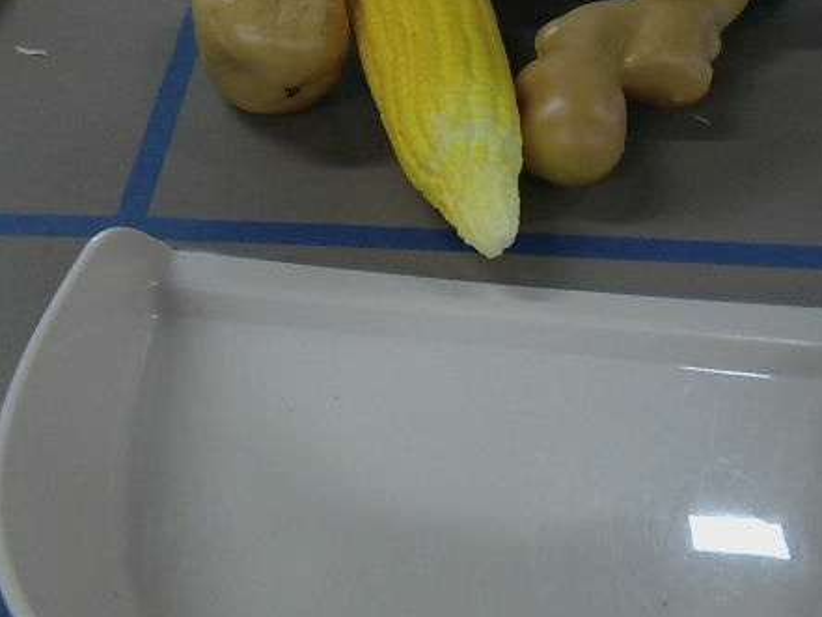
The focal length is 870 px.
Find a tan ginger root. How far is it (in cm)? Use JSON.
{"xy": [645, 47], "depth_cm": 29.9}
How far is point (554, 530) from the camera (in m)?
0.222
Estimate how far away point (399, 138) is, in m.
0.267
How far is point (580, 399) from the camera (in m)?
0.245
